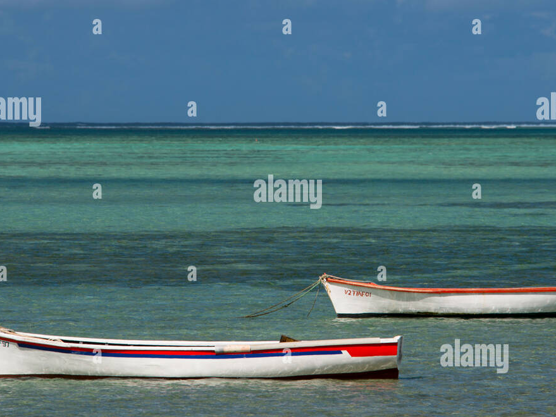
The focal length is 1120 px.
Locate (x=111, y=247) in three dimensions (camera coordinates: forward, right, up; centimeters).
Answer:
(4207, -625, -147)

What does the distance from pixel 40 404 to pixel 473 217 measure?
38.4 meters

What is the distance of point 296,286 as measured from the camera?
32317 mm

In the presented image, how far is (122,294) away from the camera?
3069 centimetres

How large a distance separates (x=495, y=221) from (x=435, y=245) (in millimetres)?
10746

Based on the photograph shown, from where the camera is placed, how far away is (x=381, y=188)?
261 ft

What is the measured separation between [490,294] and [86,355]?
35.9ft

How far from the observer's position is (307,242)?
44.0 m

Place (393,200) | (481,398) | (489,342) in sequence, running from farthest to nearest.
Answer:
(393,200), (489,342), (481,398)

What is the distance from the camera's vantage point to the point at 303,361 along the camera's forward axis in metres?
20.4

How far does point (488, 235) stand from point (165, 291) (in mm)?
19541

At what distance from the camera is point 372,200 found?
2673 inches

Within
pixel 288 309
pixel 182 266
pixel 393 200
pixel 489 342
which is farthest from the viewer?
pixel 393 200

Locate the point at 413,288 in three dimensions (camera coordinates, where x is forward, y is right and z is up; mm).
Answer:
(28637, 3487, -2044)

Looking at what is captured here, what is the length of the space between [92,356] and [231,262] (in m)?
17.5

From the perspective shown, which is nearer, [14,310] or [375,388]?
[375,388]

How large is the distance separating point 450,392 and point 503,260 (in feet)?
61.6

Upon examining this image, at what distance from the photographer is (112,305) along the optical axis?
28.7 m

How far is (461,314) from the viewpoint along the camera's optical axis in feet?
89.5

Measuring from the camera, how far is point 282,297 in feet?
99.5

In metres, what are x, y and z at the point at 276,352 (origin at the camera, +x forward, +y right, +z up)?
(20.33, -0.03, -2.62)

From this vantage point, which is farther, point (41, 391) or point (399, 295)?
point (399, 295)

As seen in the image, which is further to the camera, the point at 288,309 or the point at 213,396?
the point at 288,309
